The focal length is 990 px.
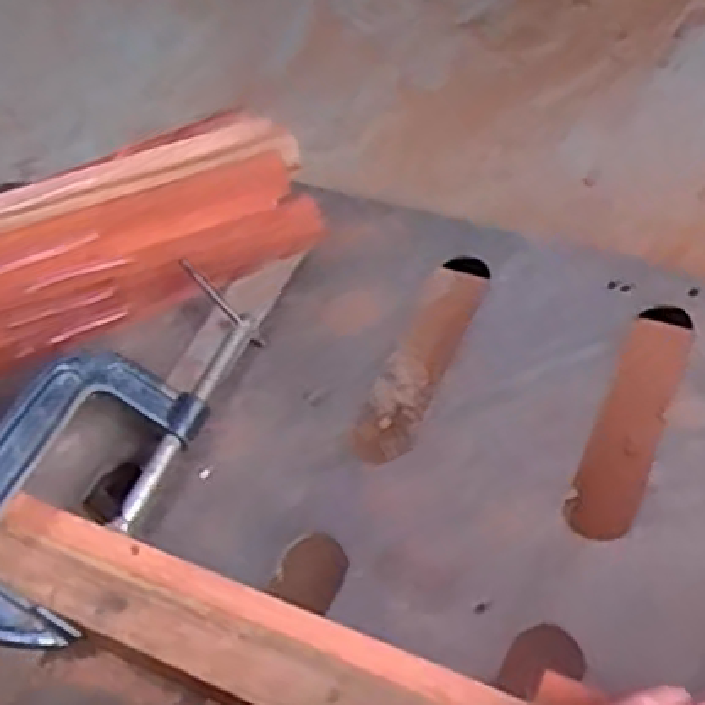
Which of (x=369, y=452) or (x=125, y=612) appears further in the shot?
(x=369, y=452)

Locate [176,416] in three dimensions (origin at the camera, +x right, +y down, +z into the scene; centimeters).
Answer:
(-11.7, 4.3, 65.5)

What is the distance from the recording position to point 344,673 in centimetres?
52.0

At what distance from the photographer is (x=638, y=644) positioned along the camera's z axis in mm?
553

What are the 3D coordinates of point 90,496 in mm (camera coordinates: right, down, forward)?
(-191, 104, 718)

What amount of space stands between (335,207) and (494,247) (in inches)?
4.91

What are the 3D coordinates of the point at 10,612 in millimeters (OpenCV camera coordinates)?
(-196, 149, 568)

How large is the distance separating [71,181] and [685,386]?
0.453 m

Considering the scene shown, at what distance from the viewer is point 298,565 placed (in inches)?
24.02

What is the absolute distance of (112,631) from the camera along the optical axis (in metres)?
0.557

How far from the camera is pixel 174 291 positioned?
72.6 centimetres

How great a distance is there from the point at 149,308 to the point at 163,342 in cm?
2.8

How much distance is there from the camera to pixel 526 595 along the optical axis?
1.886ft

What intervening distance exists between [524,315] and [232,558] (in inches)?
10.53

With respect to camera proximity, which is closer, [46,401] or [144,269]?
[46,401]

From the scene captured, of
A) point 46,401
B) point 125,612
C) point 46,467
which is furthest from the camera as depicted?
point 46,467

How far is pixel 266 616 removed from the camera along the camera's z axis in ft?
1.801

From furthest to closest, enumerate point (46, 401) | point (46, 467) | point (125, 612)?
point (46, 467) → point (46, 401) → point (125, 612)

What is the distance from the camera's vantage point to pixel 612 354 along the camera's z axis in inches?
26.71

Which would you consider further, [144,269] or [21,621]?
[144,269]

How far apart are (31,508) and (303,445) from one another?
0.177 m

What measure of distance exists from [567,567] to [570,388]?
0.432ft

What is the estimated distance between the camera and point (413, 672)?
1.707 feet
